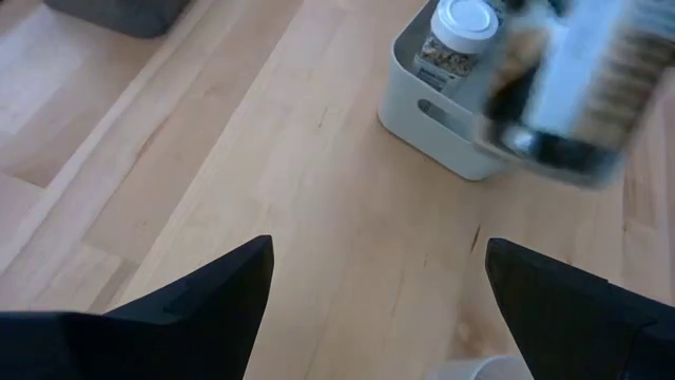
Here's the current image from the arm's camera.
the pale grey plastic tray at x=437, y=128 from gripper fingertips = 7.7 inches
